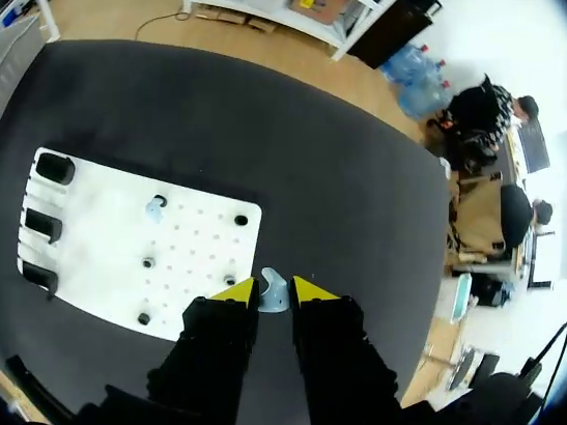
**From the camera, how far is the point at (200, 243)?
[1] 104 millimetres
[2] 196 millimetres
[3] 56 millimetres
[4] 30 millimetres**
[2]

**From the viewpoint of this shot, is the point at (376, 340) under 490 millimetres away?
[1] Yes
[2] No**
[1]

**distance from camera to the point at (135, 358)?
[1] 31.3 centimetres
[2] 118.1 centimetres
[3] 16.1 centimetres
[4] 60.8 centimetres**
[3]

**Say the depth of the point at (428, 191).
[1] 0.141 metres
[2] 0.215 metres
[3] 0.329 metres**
[3]

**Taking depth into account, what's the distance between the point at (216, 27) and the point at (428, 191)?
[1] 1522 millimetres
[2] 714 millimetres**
[1]

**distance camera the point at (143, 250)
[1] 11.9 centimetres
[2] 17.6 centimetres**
[2]

